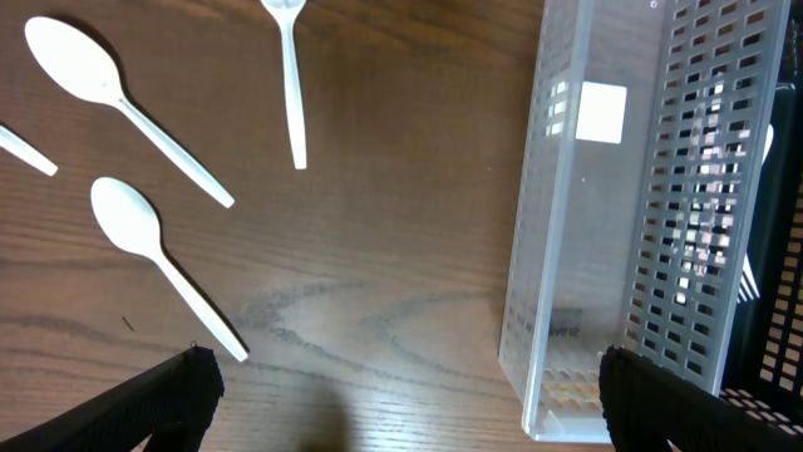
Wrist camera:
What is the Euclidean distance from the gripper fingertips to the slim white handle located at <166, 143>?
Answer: 27.8 centimetres
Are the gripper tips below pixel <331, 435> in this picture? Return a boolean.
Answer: false
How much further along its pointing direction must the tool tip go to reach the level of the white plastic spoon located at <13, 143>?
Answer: 20.6 centimetres
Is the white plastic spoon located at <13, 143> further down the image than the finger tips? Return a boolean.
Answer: false
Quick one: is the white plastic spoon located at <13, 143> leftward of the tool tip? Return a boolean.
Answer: true
